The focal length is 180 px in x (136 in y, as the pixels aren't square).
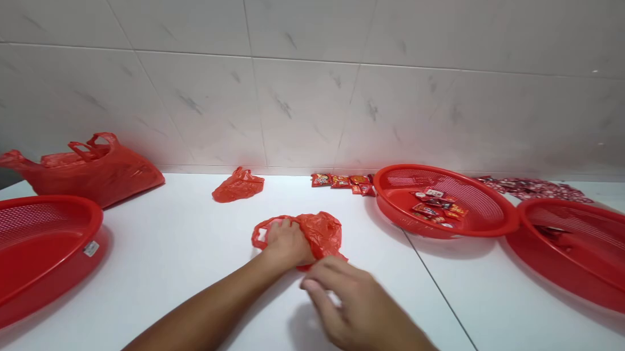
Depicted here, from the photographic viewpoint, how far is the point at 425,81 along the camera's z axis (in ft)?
1.55

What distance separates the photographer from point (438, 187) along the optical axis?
2.197ft

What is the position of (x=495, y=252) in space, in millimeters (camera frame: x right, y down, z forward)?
(482, 273, 476)

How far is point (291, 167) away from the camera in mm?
678

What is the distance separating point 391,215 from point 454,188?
1.030 ft

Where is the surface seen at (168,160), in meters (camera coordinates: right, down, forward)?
(-0.505, -0.067, 0.620)

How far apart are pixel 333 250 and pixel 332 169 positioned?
429 mm

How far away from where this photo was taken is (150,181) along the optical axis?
1.848 feet

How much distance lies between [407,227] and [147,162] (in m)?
0.82

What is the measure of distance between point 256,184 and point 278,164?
12.9 cm

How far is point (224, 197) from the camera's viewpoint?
0.55 metres

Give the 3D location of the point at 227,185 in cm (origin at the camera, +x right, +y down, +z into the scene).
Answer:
(-26.3, 4.2, 54.5)

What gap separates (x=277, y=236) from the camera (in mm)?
337

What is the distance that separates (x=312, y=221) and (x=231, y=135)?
1.415ft

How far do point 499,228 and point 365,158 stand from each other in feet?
1.41

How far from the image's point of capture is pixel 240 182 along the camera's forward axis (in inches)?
21.87

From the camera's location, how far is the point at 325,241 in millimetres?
345

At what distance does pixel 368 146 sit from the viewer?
0.64 meters
